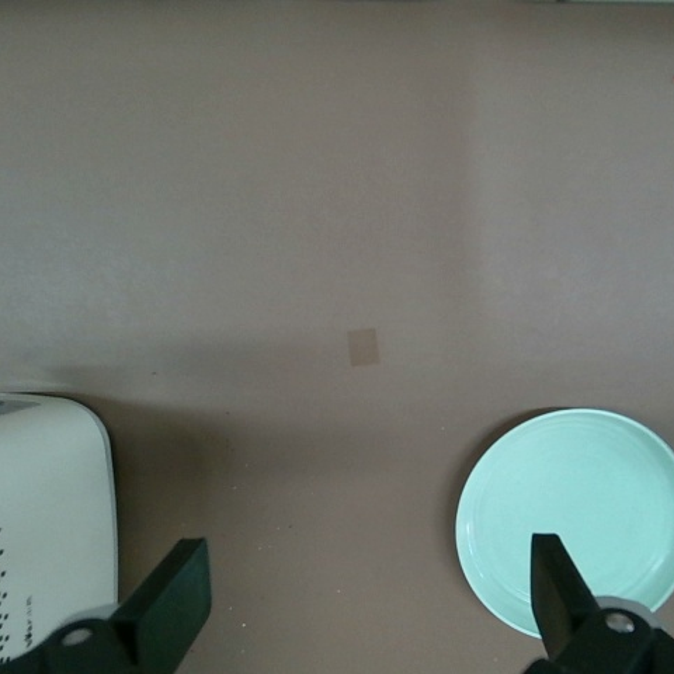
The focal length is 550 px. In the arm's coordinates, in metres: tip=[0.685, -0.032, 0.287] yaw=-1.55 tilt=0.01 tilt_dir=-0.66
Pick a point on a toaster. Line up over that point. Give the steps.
Toaster: pixel (23, 520)
Going straight down, the gripper lands at: (393, 389)
Gap right in the image ≈ -0.229 m
Gap up in the image ≈ -0.057 m
Image right, in the arm's axes = (cos(yaw), sin(yaw)) = (cos(-1.55), sin(-1.55)) = (0.021, -1.000)
Image up, in the arm's axes = (-sin(yaw), cos(yaw)) = (1.000, 0.021)
Move = gap right × image right + gap up × image up = -0.229 × (0.021, -1.000) + (-0.057) × (1.000, 0.021) = (-0.062, 0.228) m
Target = tip + move = (0.685, -0.032) + (-0.062, 0.228) = (0.623, 0.196) m
Distance to move = √((-0.062)² + 0.228²) = 0.236 m
Lined up before the move (within 0.02 m)? 0.236 ≥ 0.02, so no
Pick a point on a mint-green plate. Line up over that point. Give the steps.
Mint-green plate: pixel (576, 520)
Going straight down, the gripper lands at: (393, 389)
Gap right in the image ≈ 0.154 m
Gap up in the image ≈ -0.115 m
Image right, in the arm's axes = (cos(yaw), sin(yaw)) = (cos(-1.55), sin(-1.55)) = (0.021, -1.000)
Image up, in the arm's axes = (-sin(yaw), cos(yaw)) = (1.000, 0.021)
Move = gap right × image right + gap up × image up = 0.154 × (0.021, -1.000) + (-0.115) × (1.000, 0.021) = (-0.112, -0.156) m
Target = tip + move = (0.685, -0.032) + (-0.112, -0.156) = (0.573, -0.188) m
Distance to move = √((-0.112)² + (-0.156)²) = 0.192 m
Lined up before the move (within 0.02 m)? 0.192 ≥ 0.02, so no
